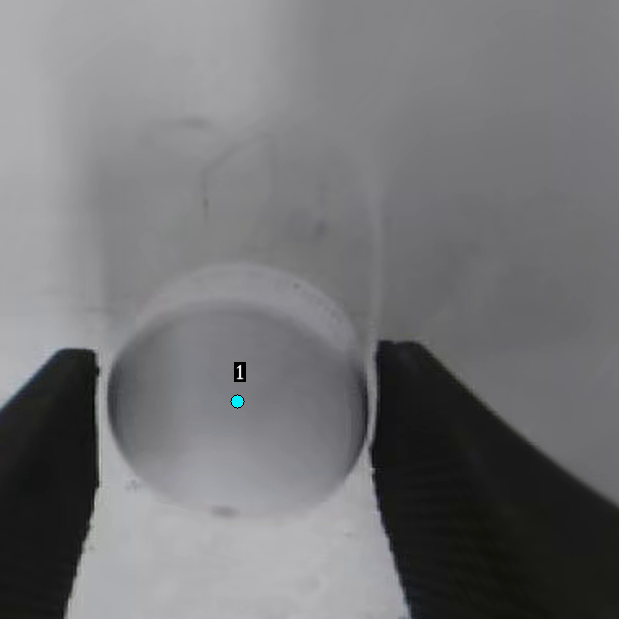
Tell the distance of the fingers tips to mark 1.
Approximately 0.9cm
